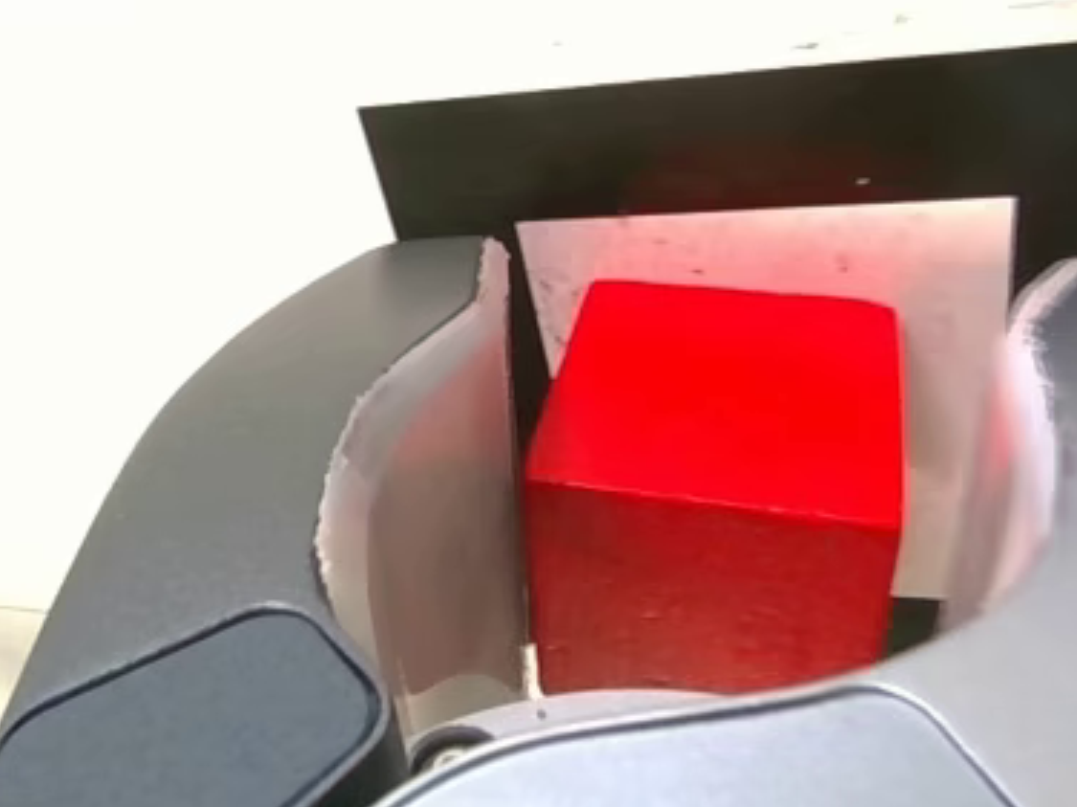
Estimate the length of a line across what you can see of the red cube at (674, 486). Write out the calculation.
True size ≈ 3.9 cm
Opposite edges: (527, 486), (900, 486)
Size in the image = 900 - 527 = 373 px
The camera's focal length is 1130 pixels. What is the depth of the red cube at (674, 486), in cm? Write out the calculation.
Distance = focal length · true size / size in the image = 1130 · 3.9 / 373 = 11.8 cm
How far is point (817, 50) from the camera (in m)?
0.126
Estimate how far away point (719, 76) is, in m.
0.131
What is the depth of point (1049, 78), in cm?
12.1
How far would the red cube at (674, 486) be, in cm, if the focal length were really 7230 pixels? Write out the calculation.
Distance = focal length · true size / size in the image = 7230 · 3.9 / 373 = 75.6 cm
